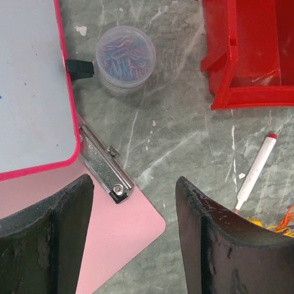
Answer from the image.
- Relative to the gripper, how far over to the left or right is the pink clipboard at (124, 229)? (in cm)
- 1.7 cm left
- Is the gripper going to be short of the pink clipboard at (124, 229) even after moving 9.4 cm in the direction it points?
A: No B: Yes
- A
